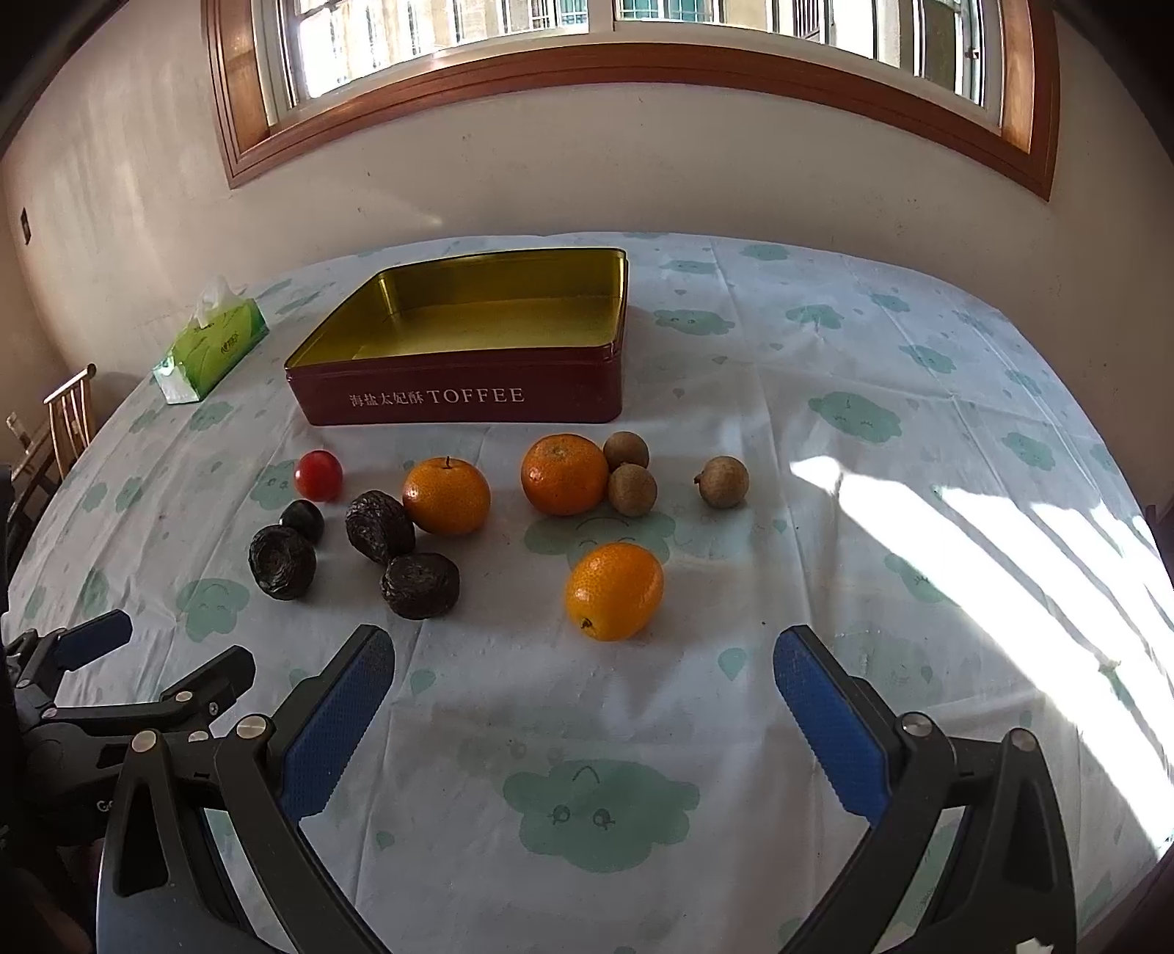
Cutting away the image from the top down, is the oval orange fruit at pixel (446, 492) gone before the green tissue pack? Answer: no
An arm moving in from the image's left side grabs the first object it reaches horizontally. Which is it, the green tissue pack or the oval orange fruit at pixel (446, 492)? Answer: the green tissue pack
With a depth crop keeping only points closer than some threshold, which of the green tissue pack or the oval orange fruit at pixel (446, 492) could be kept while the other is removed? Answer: the oval orange fruit
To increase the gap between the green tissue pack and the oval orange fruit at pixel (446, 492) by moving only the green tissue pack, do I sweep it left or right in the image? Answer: left
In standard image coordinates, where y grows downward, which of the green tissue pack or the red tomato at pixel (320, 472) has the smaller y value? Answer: the green tissue pack
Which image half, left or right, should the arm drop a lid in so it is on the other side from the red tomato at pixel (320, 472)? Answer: right
